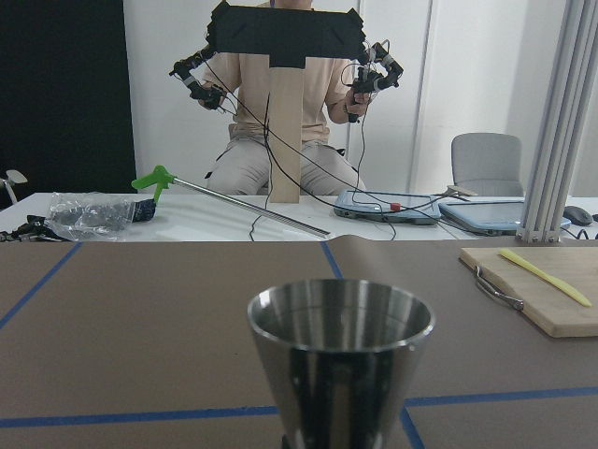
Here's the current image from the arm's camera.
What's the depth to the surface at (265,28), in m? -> Approx. 1.190 m.
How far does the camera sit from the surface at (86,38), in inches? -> Approx. 85.9 in.
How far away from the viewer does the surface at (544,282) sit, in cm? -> Approx. 59.4 cm.
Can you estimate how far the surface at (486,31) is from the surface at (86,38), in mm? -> Approx. 2228 mm.
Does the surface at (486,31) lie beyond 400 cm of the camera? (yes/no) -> No.
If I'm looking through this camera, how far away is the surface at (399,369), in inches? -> Approx. 8.1 in.
